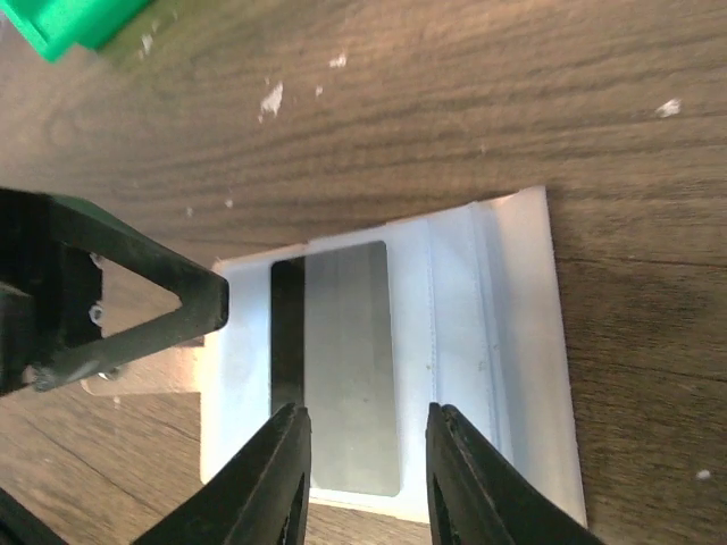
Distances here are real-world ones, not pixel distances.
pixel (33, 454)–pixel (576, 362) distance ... 34 cm
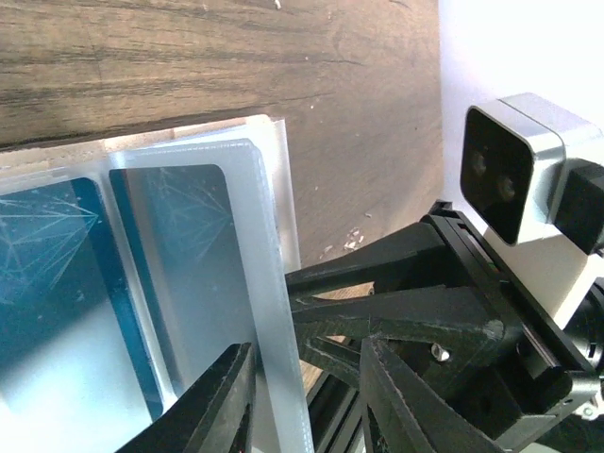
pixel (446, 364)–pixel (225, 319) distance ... 9 cm
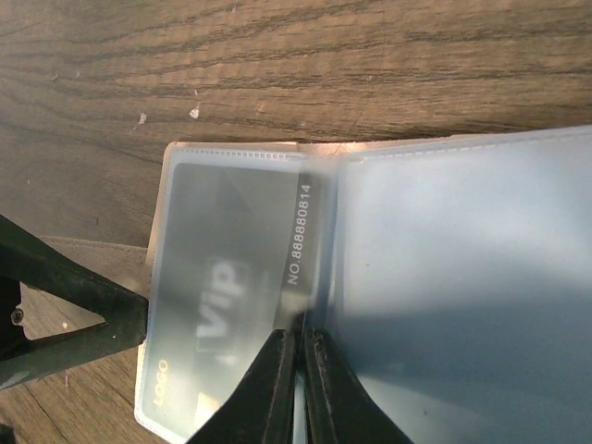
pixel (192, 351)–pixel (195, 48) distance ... 11 cm
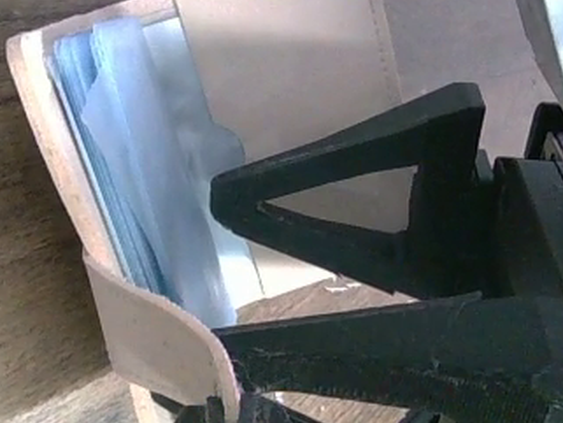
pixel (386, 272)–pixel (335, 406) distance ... 10 cm
